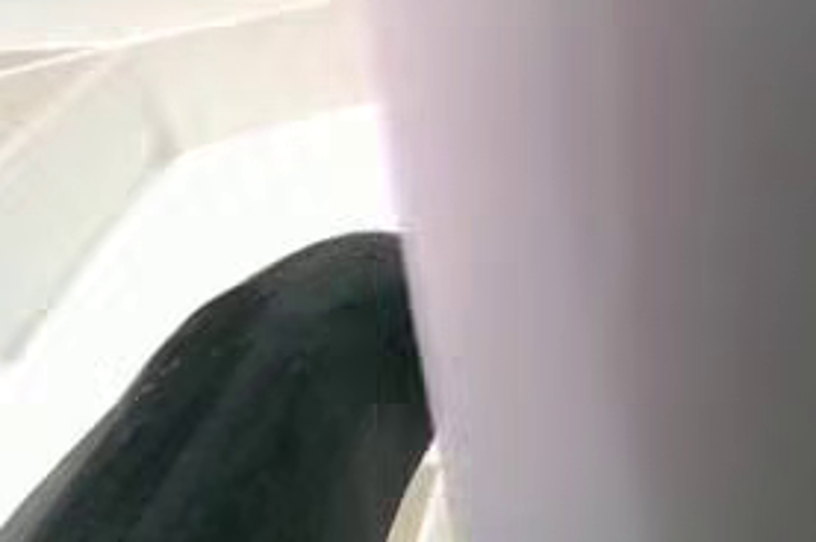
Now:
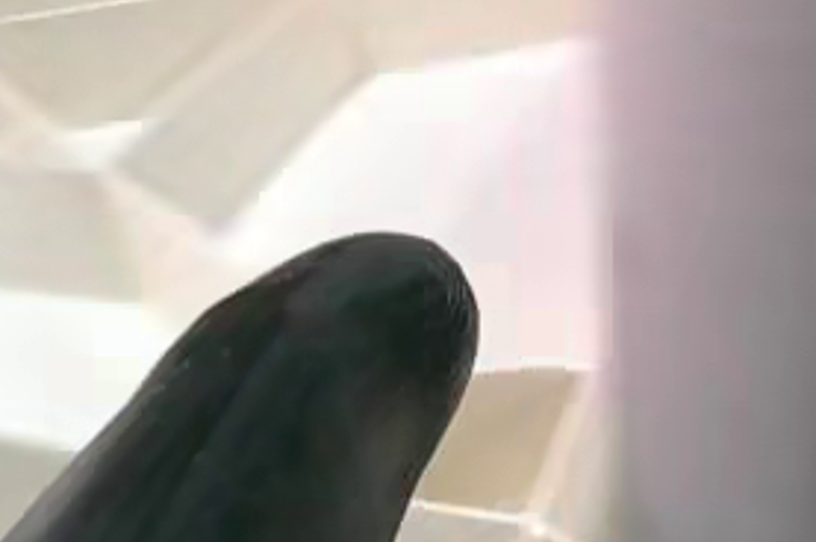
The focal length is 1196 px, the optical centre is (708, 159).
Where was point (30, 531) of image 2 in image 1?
on the gripper
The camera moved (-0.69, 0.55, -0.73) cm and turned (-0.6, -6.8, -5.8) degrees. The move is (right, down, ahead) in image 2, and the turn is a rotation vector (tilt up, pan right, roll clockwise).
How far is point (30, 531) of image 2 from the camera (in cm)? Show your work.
Same point in image 1: it moves with the camera, so can't triangulate
Depth by eye ≈ 6.3 cm
